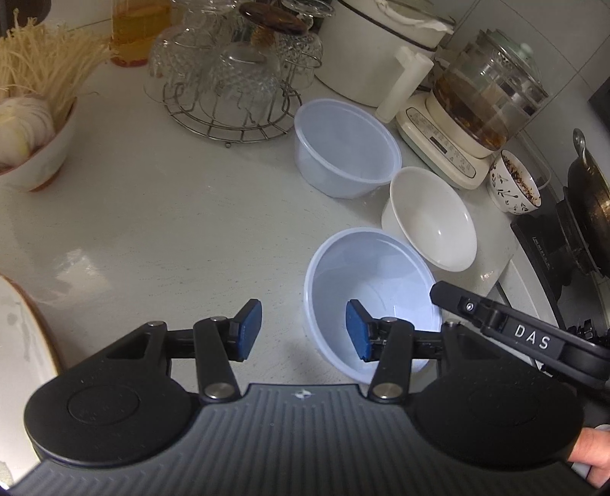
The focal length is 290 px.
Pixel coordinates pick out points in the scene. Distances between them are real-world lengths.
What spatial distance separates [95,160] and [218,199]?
0.135 metres

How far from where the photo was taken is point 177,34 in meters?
0.185

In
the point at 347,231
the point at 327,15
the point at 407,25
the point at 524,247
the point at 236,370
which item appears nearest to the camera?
the point at 236,370

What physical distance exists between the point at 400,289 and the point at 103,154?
0.308 metres

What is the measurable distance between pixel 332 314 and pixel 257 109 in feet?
0.731

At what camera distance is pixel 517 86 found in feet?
0.898

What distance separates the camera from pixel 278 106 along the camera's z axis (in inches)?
12.51

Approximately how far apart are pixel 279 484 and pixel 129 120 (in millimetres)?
326

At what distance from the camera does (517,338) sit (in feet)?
0.388

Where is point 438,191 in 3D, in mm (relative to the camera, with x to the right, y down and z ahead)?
(152, -54, 297)

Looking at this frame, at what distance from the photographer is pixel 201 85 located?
0.226 meters

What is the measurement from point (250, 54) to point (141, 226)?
0.550 feet

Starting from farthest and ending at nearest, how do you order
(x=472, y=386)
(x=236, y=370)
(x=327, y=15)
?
(x=327, y=15) → (x=236, y=370) → (x=472, y=386)

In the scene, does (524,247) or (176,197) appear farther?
(524,247)

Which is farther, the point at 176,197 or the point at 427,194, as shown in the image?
the point at 427,194

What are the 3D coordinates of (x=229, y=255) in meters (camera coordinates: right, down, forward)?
(-0.060, 0.012, 0.223)

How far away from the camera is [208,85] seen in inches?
8.46

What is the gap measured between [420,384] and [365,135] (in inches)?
10.73

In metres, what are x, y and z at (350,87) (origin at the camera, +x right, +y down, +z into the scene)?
(0.066, -0.219, 0.368)

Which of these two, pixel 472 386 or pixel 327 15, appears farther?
pixel 327 15

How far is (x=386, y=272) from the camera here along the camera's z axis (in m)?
0.247

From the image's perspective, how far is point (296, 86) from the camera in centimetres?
32.9

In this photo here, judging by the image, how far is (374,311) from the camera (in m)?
0.242
